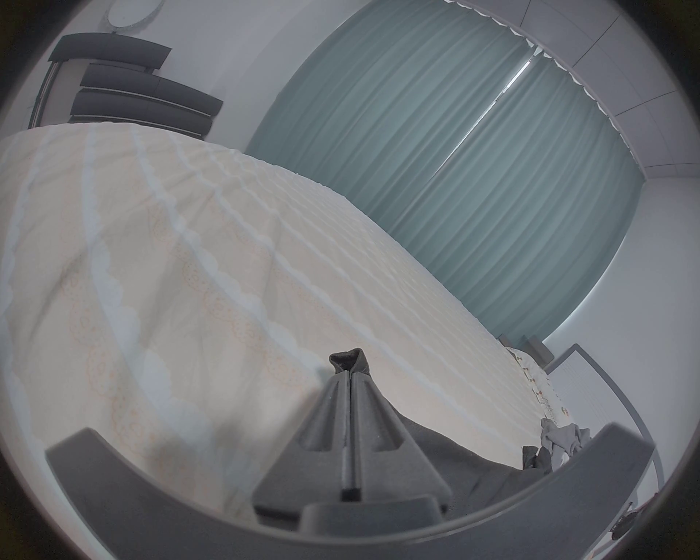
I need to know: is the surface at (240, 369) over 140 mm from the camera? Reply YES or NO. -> NO
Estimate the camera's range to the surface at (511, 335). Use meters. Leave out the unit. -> 1.267
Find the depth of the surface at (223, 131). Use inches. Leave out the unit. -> 49.3
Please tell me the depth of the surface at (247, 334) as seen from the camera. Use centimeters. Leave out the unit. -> 10.8
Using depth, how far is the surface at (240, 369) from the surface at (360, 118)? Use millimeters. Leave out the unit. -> 1713
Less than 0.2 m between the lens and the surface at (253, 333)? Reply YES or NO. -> YES
